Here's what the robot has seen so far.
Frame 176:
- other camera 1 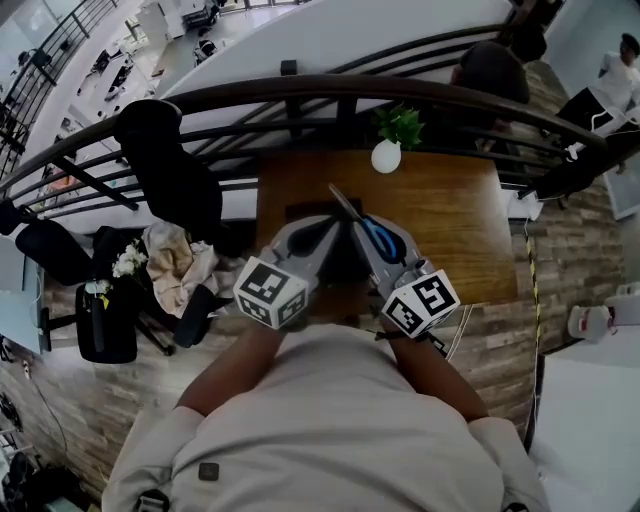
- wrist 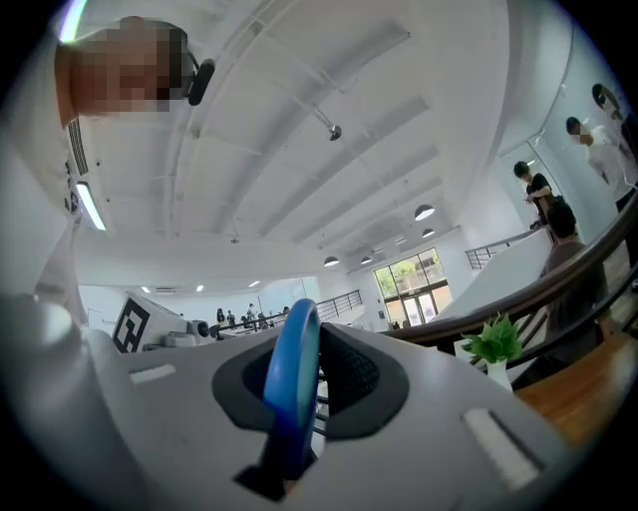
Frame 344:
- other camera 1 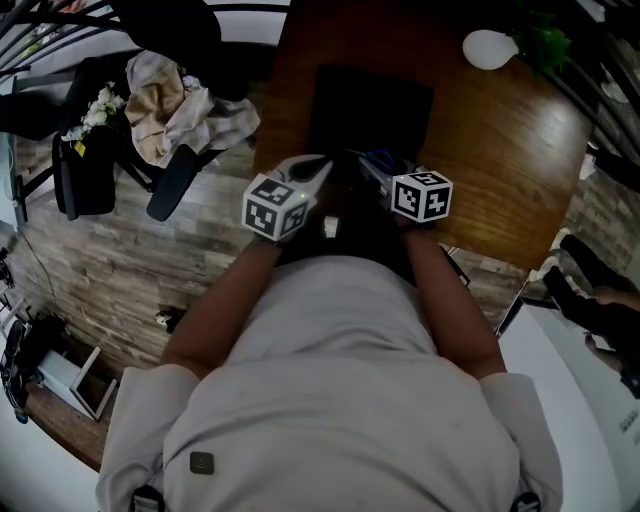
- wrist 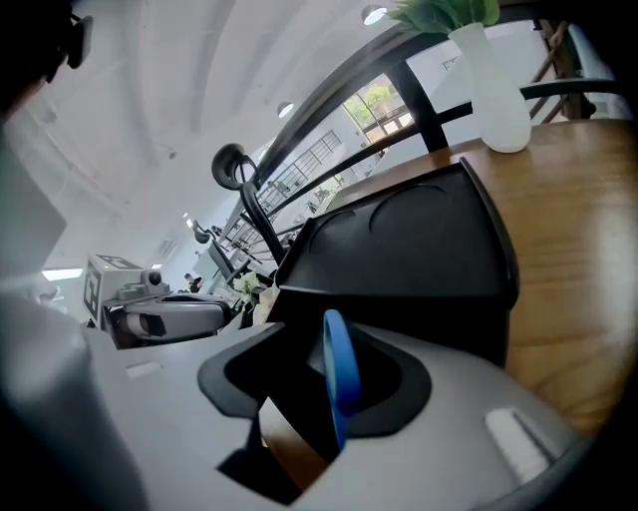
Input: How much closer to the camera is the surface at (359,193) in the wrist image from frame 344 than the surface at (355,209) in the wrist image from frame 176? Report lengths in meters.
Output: 4.32 m.
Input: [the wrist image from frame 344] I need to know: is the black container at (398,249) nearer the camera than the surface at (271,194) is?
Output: Yes.
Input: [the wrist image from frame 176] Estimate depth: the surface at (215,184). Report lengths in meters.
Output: 2.56 m.
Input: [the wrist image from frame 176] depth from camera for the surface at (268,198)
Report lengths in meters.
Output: 3.59 m.
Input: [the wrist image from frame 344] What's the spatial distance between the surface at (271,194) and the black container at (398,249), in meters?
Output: 6.05 m.
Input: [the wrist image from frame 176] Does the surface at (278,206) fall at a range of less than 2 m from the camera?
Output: No.
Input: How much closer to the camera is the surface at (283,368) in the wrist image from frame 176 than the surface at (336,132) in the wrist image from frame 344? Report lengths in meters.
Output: 5.73 m.
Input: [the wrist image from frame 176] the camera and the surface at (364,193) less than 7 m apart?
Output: Yes.
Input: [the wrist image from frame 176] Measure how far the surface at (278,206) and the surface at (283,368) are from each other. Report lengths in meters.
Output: 4.26 m.
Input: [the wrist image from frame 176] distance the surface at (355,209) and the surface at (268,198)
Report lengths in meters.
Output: 2.70 m.
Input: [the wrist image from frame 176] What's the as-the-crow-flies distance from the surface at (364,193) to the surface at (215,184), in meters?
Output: 3.83 m.
